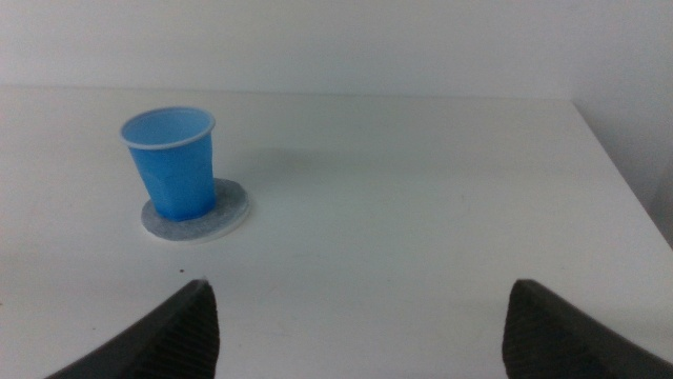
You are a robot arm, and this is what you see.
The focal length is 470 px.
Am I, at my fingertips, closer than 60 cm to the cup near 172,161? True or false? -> true
